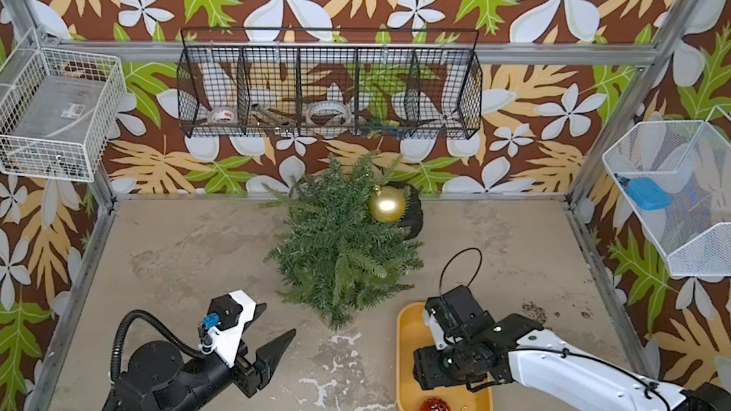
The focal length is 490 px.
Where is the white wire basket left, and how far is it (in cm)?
(51, 112), 87.0 cm
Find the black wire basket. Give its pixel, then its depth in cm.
(392, 84), 99.1 cm
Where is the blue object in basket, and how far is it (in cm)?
(645, 191), 87.7 cm
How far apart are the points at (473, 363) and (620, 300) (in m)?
0.642
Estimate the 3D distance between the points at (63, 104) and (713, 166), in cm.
113.4
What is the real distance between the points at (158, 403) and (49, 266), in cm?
63.8
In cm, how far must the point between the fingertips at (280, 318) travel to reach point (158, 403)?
20.8
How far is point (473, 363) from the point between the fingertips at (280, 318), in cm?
26.8
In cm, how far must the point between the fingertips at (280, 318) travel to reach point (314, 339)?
31.9
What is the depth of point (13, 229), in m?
0.895
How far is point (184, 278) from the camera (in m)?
1.075
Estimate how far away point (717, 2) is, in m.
0.833
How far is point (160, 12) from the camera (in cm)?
90.0
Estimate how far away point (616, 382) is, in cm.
50.7
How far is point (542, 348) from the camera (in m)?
0.571
